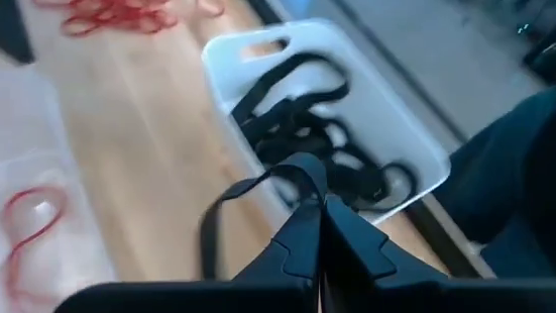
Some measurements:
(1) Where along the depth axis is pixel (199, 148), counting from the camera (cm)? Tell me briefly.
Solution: The distance between the lens and pixel (199, 148) is 31.1cm.
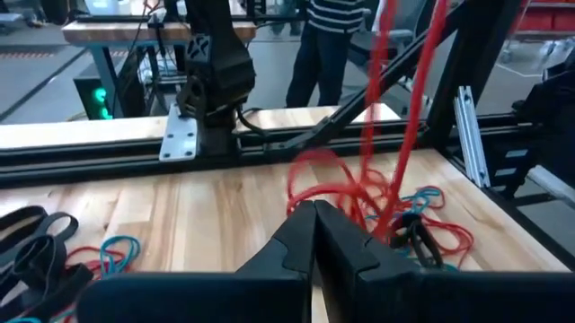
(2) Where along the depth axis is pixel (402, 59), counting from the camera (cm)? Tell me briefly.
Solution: The distance between the lens and pixel (402, 59) is 39.1cm.
